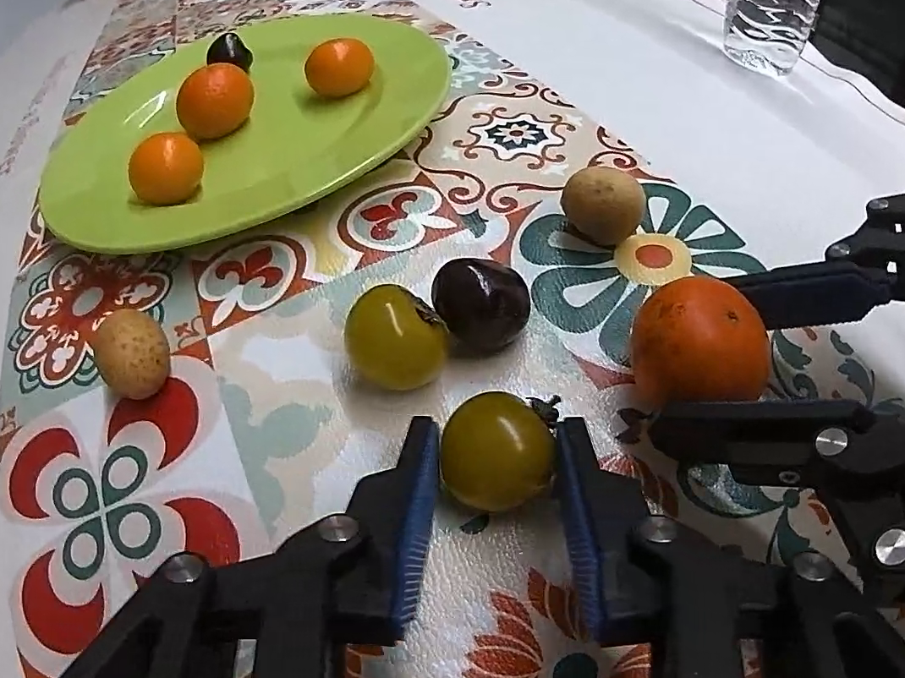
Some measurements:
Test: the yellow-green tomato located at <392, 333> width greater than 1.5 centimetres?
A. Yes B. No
A
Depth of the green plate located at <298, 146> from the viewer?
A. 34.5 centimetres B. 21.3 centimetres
B
